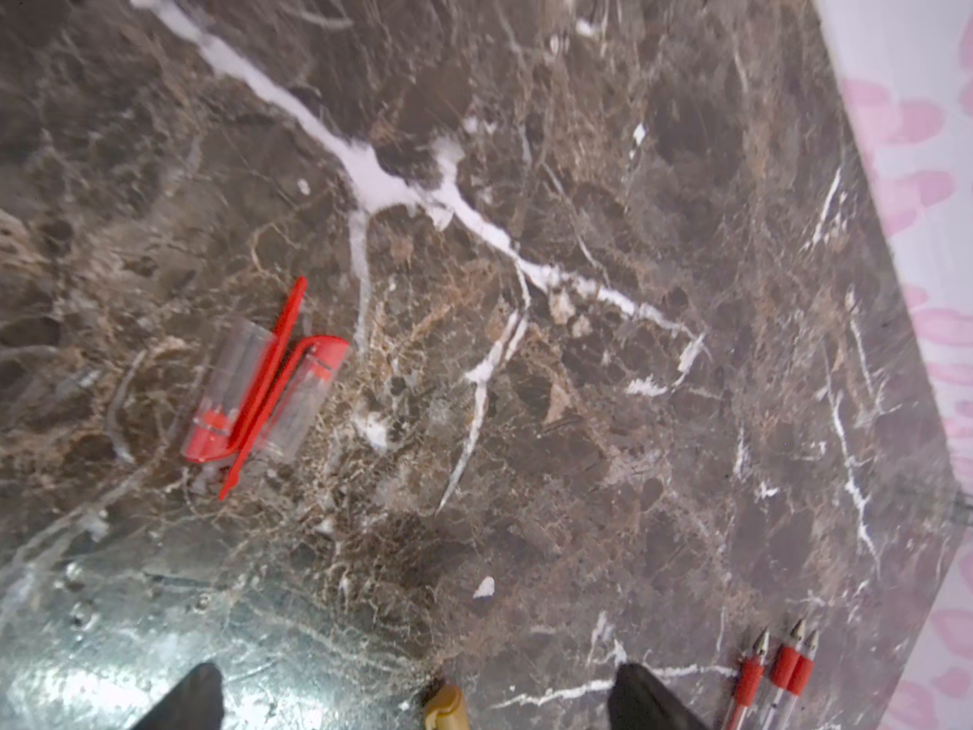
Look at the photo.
(1) Robot self-check: advance 4.2 inches in gripper direction; still short of the red pen near (x=752, y=668)?
(1) Yes (2) No
Solution: (1)
(2) Horizontal alignment with the red pen near (x=752, y=668) requires moving which way, left or right?
(1) right (2) left
Solution: (1)
